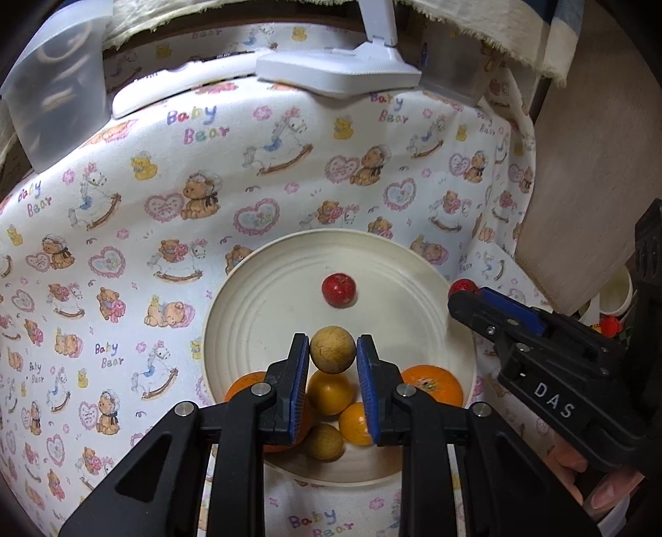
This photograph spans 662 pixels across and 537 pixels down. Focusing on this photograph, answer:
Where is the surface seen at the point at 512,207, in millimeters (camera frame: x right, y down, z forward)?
(247, -92, 269)

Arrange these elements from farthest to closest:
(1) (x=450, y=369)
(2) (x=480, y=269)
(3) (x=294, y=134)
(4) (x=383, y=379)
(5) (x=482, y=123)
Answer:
(2) (x=480, y=269) → (5) (x=482, y=123) → (1) (x=450, y=369) → (3) (x=294, y=134) → (4) (x=383, y=379)

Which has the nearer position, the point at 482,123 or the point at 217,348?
the point at 217,348

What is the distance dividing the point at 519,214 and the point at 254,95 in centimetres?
32.0

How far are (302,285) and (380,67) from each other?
178 mm

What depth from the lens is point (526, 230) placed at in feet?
0.872

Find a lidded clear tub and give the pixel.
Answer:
[54, 95]

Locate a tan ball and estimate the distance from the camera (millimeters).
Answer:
[325, 442], 119 millimeters

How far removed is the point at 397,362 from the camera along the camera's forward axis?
0.174 metres

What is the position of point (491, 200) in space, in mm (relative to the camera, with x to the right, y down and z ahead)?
(208, -97, 268)

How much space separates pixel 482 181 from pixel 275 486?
1.091 ft

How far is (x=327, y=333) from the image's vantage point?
0.392ft

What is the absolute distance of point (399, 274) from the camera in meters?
0.214

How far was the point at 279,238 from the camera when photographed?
20.2cm

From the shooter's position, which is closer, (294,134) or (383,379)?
(383,379)

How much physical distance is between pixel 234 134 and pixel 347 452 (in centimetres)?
20.6

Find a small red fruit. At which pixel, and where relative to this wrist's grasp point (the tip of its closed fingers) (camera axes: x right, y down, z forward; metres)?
(338, 289), offset (0.007, -0.024, 0.057)

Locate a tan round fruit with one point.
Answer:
[333,350]

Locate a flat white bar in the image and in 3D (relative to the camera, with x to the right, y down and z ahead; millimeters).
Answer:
[166,89], at (-112, -128, 111)

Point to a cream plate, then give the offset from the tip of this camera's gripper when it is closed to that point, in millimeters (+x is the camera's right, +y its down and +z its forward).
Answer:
[248,314], offset (-60, -6, 52)

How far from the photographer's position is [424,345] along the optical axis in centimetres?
18.2

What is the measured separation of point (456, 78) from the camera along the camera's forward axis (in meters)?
0.166

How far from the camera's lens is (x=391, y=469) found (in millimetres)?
113
